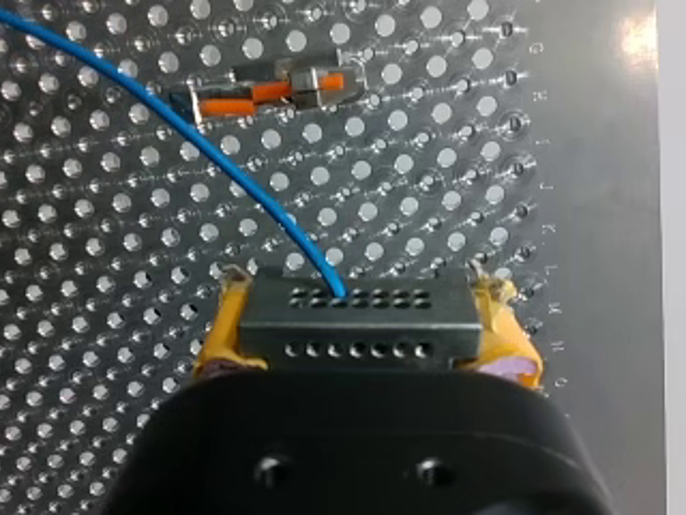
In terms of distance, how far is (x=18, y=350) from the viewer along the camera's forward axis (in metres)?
0.357

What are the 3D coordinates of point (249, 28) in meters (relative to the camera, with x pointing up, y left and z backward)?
(0.106, 0.043, -0.304)

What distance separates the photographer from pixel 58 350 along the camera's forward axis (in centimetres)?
35.6

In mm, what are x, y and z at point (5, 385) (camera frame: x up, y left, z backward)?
(-71, 188, -365)

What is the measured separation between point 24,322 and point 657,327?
33.4 centimetres

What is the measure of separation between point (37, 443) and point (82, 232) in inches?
5.23

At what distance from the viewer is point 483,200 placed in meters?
0.314

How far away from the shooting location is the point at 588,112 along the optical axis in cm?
30.7

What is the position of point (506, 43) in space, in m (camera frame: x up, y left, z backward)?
(0.100, -0.077, -0.303)

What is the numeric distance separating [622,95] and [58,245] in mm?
289

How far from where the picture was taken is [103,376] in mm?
358

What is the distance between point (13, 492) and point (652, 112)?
16.02 inches

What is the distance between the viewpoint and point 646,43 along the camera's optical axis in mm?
296

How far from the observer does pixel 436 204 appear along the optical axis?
315mm

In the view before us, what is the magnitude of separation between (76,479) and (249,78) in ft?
0.825

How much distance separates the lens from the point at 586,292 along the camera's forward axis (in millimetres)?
330

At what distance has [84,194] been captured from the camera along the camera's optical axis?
327 mm

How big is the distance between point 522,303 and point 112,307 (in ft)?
0.701
